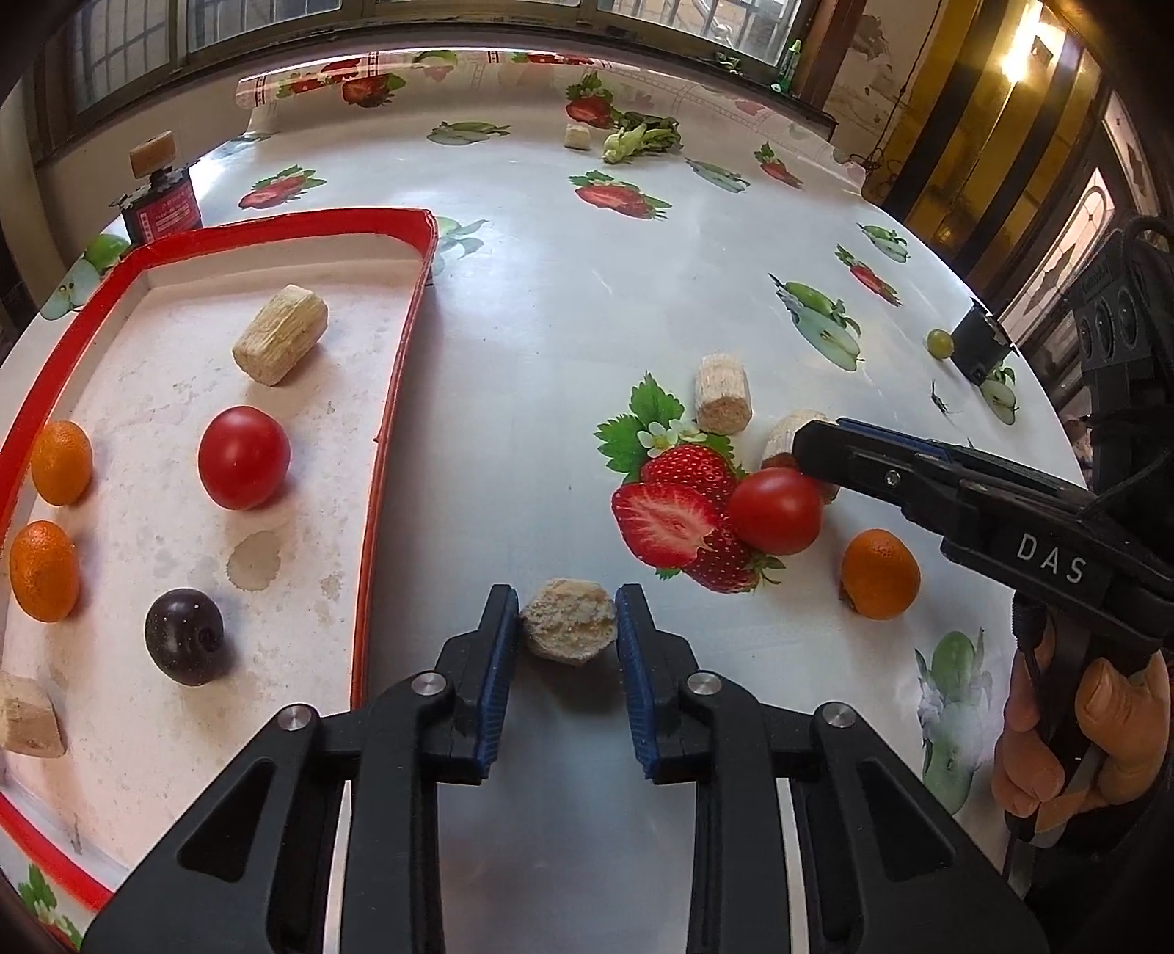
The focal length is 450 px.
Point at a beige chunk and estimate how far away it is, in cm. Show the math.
Position in the image: (568, 621)
Endpoints: (568, 579), (568, 665)
Size in pixels = 665 - 579 = 86 px
Real size ≈ 2.3 cm
Distance from the camera = focal length * real size / size in pixels = 450 * 2.3 / 86 = 12.0 cm
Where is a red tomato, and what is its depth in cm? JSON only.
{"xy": [245, 459], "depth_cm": 11.0}
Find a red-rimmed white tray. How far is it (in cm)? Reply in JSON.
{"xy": [399, 354], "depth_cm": 13.6}
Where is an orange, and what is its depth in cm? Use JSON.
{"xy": [880, 575], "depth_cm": 13.1}
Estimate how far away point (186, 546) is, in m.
0.113
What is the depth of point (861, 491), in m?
0.120
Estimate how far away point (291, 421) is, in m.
0.145
